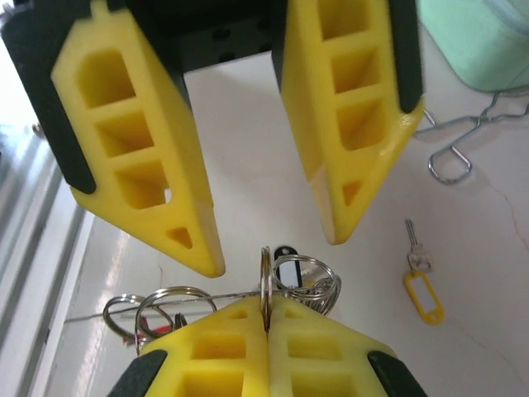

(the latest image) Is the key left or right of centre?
Right
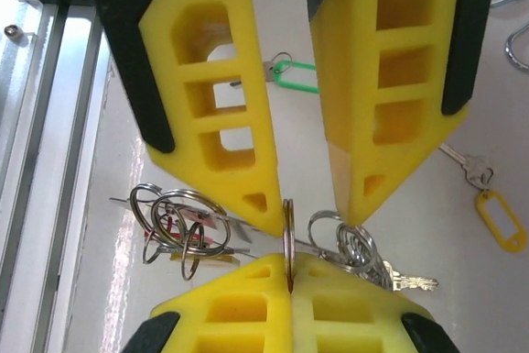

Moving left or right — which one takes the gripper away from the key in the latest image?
Left
